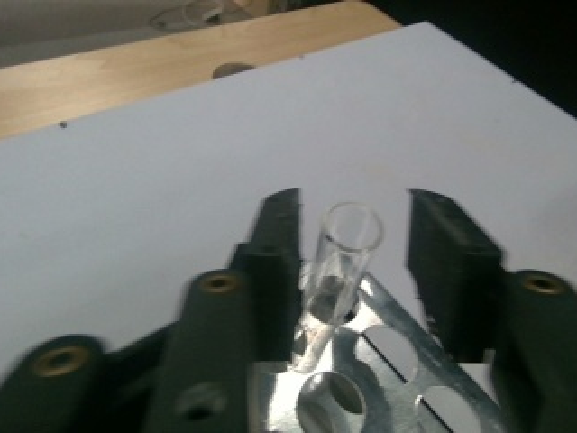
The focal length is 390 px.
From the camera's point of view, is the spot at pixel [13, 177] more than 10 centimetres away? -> Yep
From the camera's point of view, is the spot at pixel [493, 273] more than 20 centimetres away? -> Nope
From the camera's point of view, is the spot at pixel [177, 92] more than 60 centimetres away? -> Nope
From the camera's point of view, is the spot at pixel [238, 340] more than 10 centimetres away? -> Nope
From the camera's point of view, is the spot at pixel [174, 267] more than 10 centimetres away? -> Yep
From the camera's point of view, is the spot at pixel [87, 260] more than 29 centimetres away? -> Nope
